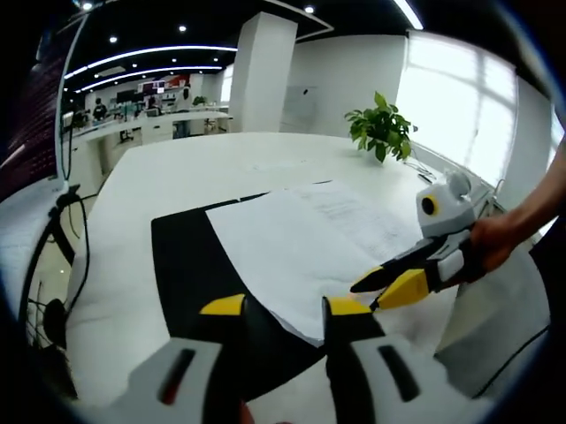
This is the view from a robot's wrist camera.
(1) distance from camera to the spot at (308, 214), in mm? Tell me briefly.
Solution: Looking through the camera, the spot at (308, 214) is about 357 millimeters away.
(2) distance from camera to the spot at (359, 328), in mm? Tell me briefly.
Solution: Looking through the camera, the spot at (359, 328) is about 73 millimeters away.
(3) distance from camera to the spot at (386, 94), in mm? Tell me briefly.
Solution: Looking through the camera, the spot at (386, 94) is about 1935 millimeters away.
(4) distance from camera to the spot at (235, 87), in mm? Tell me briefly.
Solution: Looking through the camera, the spot at (235, 87) is about 2447 millimeters away.
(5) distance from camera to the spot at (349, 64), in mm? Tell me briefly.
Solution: Looking through the camera, the spot at (349, 64) is about 2147 millimeters away.
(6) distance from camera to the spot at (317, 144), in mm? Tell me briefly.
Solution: Looking through the camera, the spot at (317, 144) is about 1014 millimeters away.
